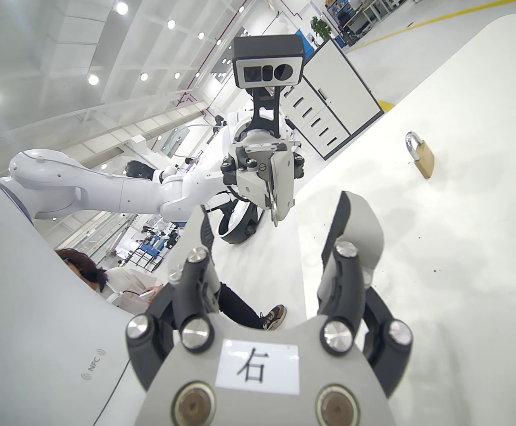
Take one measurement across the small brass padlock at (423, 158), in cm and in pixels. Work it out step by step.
True size ≈ 6.4 cm
Edge pixels: (410, 132), (431, 174)
Apparent size = √((431 − 410)² + (174 − 132)²) = 47 px
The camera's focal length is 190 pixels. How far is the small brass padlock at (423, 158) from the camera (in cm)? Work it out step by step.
Distance from the camera = focal length × true size ÷ apparent size = 190 × 6.4 ÷ 47 = 25.9 cm
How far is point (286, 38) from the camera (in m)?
0.17
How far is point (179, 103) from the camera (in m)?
5.50
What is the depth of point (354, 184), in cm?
37.9
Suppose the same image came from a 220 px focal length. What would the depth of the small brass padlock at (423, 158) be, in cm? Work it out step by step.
Distance from the camera = focal length × true size ÷ apparent size = 220 × 6.4 ÷ 47 = 30.0 cm
